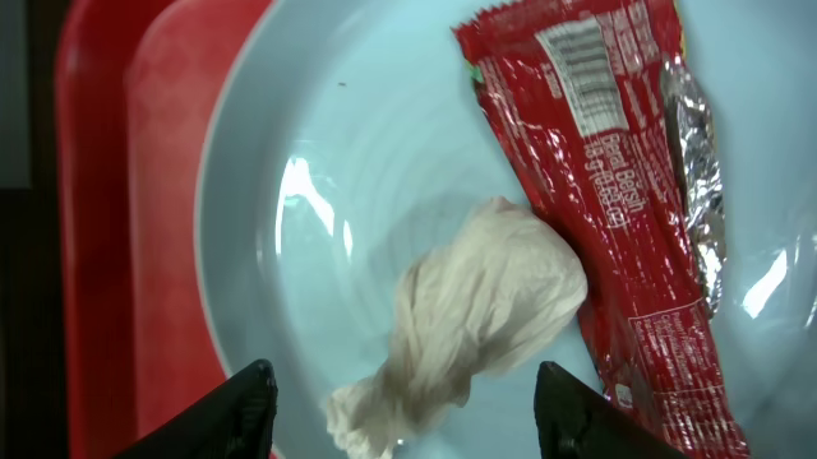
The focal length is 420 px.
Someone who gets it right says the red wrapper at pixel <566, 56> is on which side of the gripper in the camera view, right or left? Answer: right
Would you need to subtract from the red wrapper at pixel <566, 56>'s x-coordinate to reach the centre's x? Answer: yes
